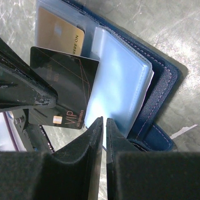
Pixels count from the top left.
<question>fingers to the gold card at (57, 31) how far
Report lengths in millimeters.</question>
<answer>About 85 millimeters from the gold card at (57, 31).</answer>
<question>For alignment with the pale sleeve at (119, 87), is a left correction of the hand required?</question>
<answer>No.</answer>
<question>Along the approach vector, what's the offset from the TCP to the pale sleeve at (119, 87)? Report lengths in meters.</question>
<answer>The pale sleeve at (119, 87): 0.011 meters.</answer>
